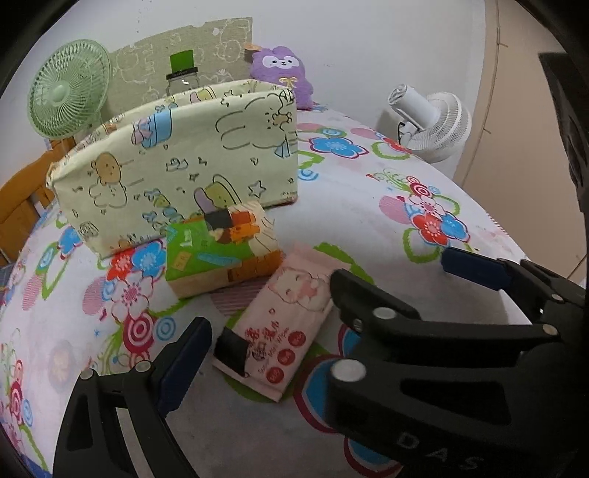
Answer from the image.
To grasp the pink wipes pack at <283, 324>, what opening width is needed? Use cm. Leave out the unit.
4.0

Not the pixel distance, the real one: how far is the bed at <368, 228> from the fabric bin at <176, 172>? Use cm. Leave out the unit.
14.8

